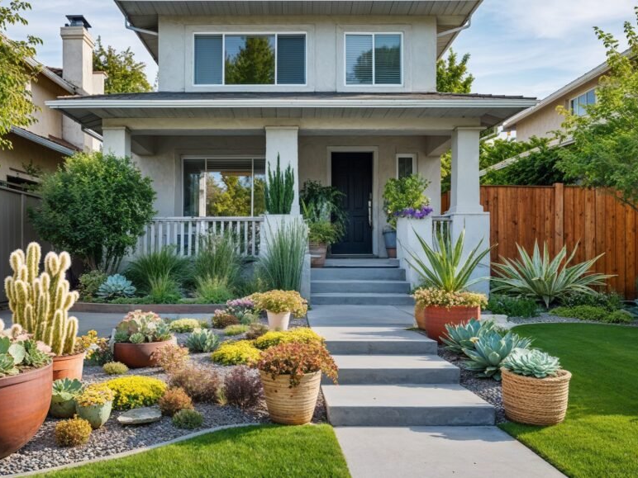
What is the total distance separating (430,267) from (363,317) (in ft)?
7.57

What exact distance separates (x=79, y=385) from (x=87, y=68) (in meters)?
15.2

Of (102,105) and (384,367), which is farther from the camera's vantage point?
(102,105)

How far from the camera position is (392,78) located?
1171 centimetres

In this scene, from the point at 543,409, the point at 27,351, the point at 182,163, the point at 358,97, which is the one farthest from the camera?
the point at 182,163

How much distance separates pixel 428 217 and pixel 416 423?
18.9 ft

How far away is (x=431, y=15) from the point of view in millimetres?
11610

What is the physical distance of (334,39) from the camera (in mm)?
11526

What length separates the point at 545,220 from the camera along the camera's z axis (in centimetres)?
1094

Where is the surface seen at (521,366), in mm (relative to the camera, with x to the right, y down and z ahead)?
(1607, 1018, 4294)

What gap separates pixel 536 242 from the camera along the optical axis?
34.1 ft

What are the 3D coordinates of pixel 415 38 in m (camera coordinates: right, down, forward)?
(2.12, -4.46, 11.75)

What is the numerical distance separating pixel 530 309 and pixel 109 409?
7176 mm

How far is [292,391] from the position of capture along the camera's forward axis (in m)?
3.85

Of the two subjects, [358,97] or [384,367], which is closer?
[384,367]

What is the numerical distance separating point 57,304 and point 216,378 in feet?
4.67

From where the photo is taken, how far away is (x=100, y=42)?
23.7 meters

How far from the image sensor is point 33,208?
9206 millimetres

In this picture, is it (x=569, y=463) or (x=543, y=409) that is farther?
(x=543, y=409)

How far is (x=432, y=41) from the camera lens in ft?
38.6

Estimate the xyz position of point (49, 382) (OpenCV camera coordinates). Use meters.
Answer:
(-1.80, 0.96, 3.35)

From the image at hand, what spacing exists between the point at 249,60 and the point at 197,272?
5.27 metres

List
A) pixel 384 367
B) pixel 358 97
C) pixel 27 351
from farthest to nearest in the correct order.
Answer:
1. pixel 358 97
2. pixel 384 367
3. pixel 27 351
